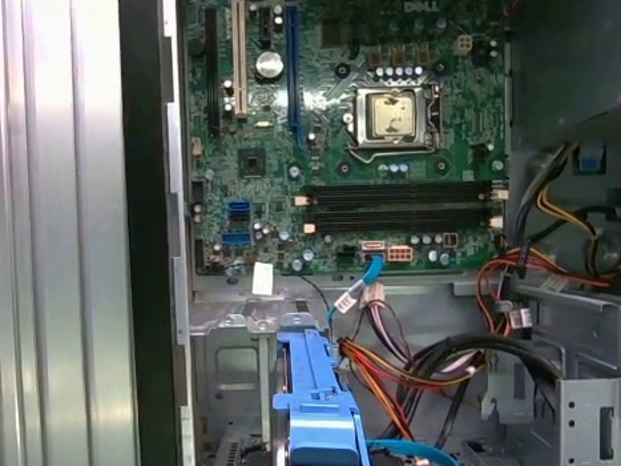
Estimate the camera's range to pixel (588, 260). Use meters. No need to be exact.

0.40 m

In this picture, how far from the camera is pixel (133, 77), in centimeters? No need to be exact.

25 cm

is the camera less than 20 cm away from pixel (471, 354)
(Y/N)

N

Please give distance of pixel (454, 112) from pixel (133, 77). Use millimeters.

260 mm

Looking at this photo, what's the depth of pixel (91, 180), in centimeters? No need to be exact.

42 cm

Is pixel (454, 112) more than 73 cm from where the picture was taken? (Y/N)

N

